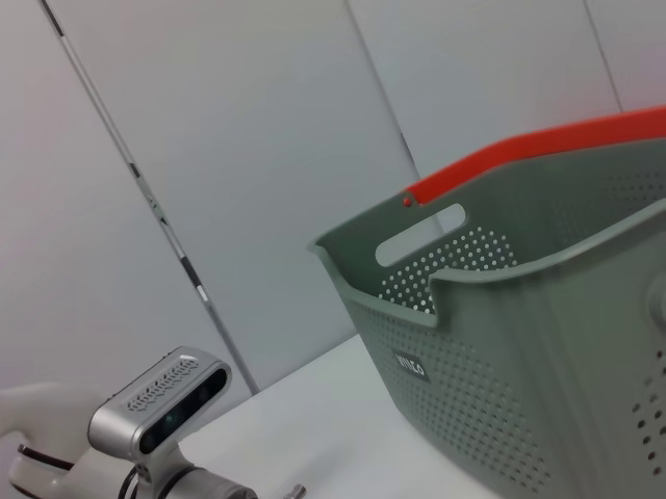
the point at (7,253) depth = 77.8 cm
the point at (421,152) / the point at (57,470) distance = 63.8 cm
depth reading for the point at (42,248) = 78.9 cm
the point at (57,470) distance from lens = 43.4 cm
